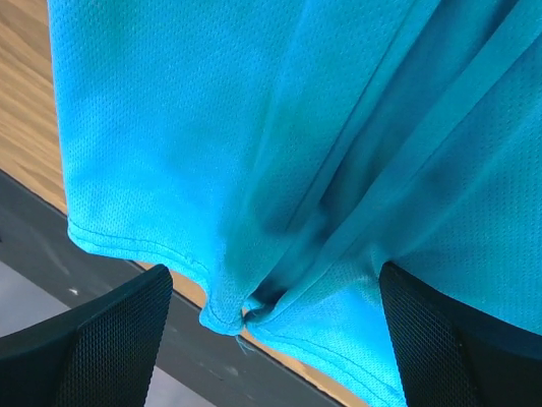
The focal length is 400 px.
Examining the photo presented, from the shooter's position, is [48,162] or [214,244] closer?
[214,244]

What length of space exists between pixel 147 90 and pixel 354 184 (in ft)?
0.240

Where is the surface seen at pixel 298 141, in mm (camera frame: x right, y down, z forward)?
(8, -18, 119)

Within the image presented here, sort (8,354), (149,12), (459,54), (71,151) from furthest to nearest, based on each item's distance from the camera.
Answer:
(71,151) → (149,12) → (459,54) → (8,354)

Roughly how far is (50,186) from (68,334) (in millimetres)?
161

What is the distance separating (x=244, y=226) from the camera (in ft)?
0.477

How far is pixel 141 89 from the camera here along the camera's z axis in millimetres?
133

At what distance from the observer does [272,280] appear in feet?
0.510

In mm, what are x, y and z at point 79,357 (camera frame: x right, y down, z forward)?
(-42, 34, 87)

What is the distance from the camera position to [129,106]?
0.138 m

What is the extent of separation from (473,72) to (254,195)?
75 mm

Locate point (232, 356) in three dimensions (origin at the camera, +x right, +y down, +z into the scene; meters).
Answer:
(-0.025, 0.101, 0.259)

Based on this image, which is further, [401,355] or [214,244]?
[214,244]

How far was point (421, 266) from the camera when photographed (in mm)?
131

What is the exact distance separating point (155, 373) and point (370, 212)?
29.7 centimetres

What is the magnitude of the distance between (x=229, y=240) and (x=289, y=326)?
46 mm

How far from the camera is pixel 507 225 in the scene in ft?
0.365

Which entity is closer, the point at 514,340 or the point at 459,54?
the point at 514,340

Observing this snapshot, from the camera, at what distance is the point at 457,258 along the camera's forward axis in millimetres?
124

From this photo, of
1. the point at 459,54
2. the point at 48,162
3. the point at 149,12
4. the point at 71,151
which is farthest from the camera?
the point at 48,162

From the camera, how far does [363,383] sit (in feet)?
0.575

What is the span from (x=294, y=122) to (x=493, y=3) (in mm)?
56

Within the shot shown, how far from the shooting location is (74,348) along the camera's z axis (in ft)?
0.279
